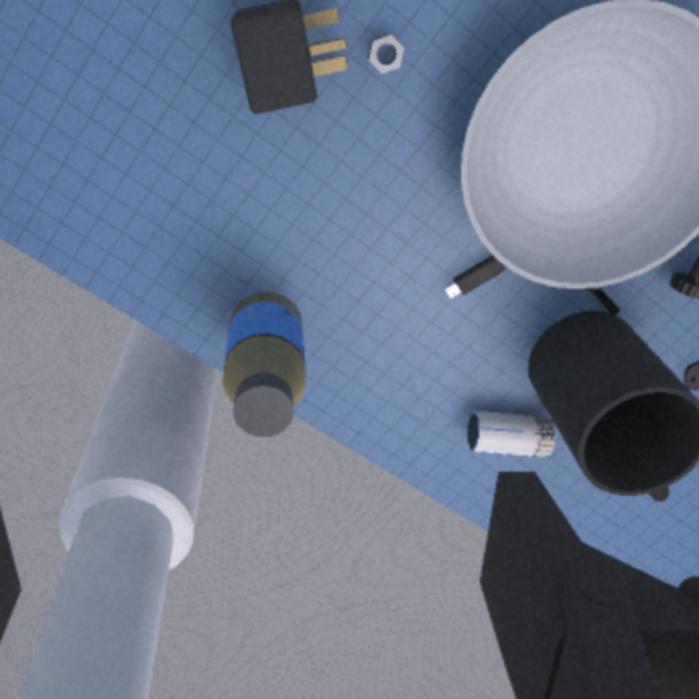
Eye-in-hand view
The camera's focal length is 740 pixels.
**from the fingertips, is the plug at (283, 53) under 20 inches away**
Yes

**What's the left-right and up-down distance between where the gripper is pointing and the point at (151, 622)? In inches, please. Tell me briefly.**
Jog 2.9 inches left and 10.1 inches down.

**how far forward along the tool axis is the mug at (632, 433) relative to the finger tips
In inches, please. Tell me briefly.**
Approximately 10.7 inches.

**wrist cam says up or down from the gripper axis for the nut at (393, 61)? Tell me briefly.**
The answer is up.

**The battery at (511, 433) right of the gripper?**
Yes

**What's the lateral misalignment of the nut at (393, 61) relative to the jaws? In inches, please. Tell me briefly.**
About 2.4 inches right, I think.

